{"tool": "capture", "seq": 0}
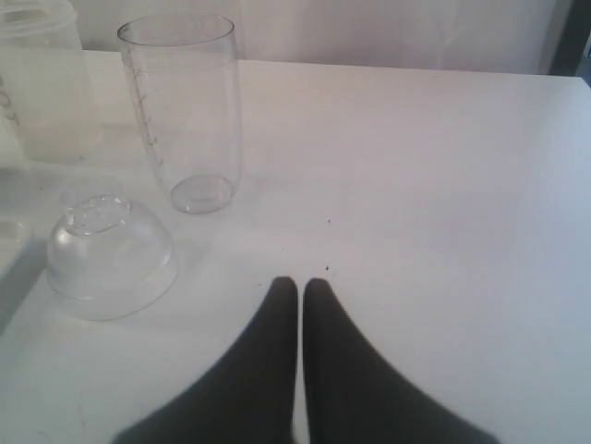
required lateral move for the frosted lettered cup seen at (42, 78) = Left.
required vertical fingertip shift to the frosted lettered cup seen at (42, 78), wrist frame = Up 3 centimetres.
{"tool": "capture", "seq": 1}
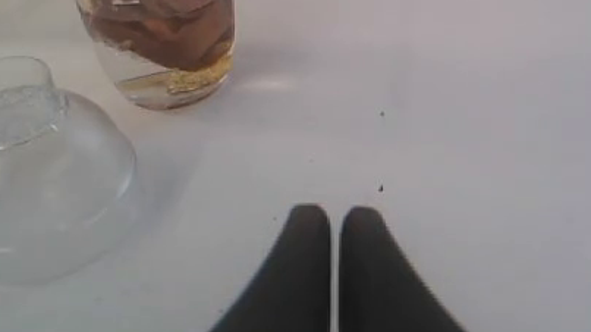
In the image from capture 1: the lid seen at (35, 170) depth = 31 centimetres.
